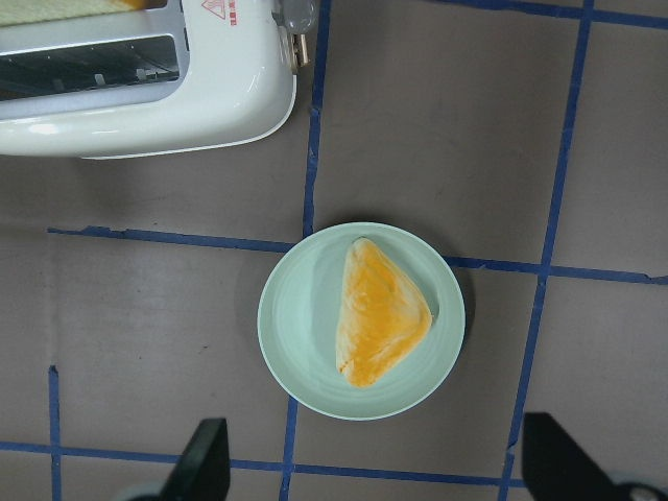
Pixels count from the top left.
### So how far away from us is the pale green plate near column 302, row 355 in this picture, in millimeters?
488mm.

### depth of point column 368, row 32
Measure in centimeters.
43.8cm.

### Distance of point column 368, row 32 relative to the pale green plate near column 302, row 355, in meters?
0.315m.

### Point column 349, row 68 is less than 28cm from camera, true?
Nope.

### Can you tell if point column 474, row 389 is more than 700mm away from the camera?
Nope.

